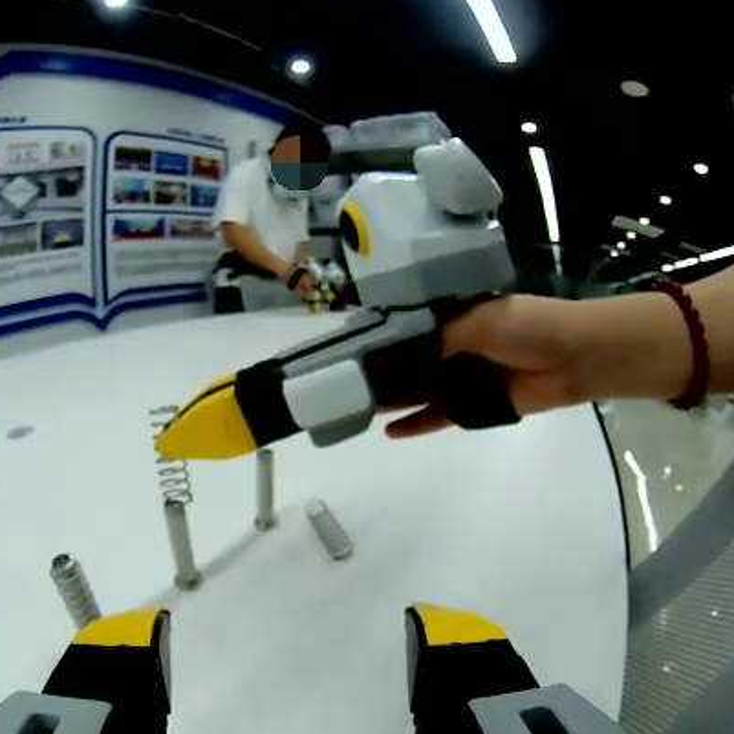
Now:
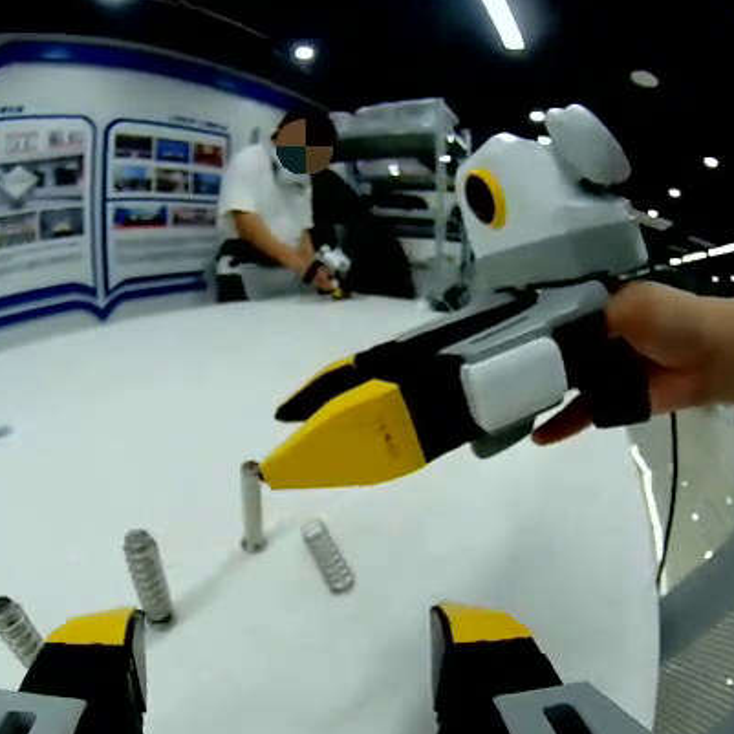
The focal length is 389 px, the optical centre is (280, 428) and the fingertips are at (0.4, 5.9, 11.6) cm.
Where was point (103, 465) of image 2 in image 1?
[124, 460]
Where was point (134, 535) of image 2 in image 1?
[170, 502]
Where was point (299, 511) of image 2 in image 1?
[303, 491]
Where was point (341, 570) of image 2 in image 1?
[342, 542]
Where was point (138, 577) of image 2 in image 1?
[173, 540]
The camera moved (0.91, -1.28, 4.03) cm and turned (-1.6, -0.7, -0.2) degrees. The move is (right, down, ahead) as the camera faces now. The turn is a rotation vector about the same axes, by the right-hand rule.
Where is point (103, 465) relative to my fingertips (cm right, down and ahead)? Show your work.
Match in image 1: (124, 460)
Lens distortion: too large to triangulate
Estimated depth ≈ 31.6 cm
Right of the camera ≈ -15.6 cm
Down from the camera ≈ 3.3 cm
Offset = (right, down, depth) - fingertips = (-15.6, 3.3, 31.6) - (0.4, 5.9, 11.6) = (-16.0, -2.6, 20.0) cm
Would closing now pinch that exact spot? no
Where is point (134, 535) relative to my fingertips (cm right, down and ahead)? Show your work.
Match in image 1: (170, 502)
Lens distortion: too large to triangulate
Estimated depth ≈ 15.6 cm
Right of the camera ≈ -6.4 cm
Down from the camera ≈ 4.6 cm
Offset = (right, down, depth) - fingertips = (-6.4, 4.6, 15.6) - (0.4, 5.9, 11.6) = (-6.8, -1.3, 4.0) cm
Would closing now pinch that exact spot? no
